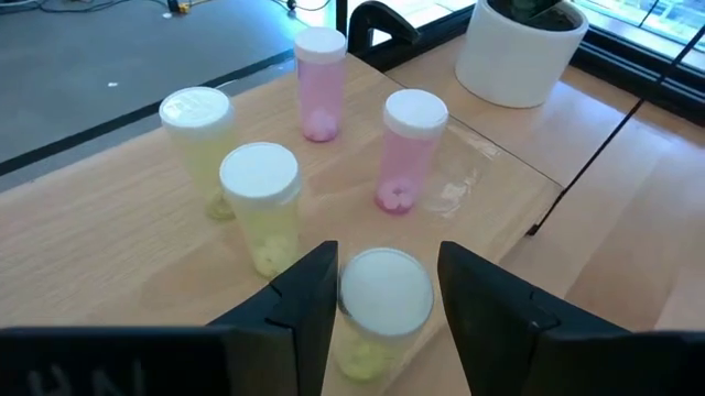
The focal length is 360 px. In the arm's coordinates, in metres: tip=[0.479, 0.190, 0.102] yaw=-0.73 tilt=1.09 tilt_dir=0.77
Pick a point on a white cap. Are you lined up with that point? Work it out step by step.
White cap: pixel (414, 109)
Where the gripper would land, going straight down: (388, 263)
Gap right in the picture ~ 0.012 m
Gap up in the picture ~ 0.069 m
Picture right, in the arm's axes = (cos(yaw), sin(yaw)) = (cos(-0.73), sin(-0.73)) = (0.745, -0.667)
Picture up, in the arm's axes = (-sin(yaw), cos(yaw)) = (0.667, 0.745)
Move = gap right * picture right + gap up * picture up = 0.012 * (0.745, -0.667) + 0.069 * (0.667, 0.745) = (0.055, 0.043) m
Goal = tip + move = (0.479, 0.190) + (0.055, 0.043) = (0.534, 0.233) m
Length of the move = sqrt(0.055**2 + 0.043**2) = 0.070 m
Lined up (within 0.02 m)? 0.070 >= 0.02, so no
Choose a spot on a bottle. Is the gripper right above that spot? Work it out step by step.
Bottle: pixel (320, 42)
Where the gripper would land, going straight down: (388, 263)
Gap right in the picture ~ -0.030 m
Gap up in the picture ~ 0.119 m
Picture right, in the arm's axes = (cos(yaw), sin(yaw)) = (cos(-0.73), sin(-0.73)) = (0.745, -0.667)
Picture up, in the arm's axes = (-sin(yaw), cos(yaw)) = (0.667, 0.745)
Move = gap right * picture right + gap up * picture up = -0.030 * (0.745, -0.667) + 0.119 * (0.667, 0.745) = (0.057, 0.109) m
Goal = tip + move = (0.479, 0.190) + (0.057, 0.109) = (0.536, 0.299) m
Length of the move = sqrt(0.057**2 + 0.109**2) = 0.123 m
Lined up (within 0.02 m)? 0.123 >= 0.02, so no
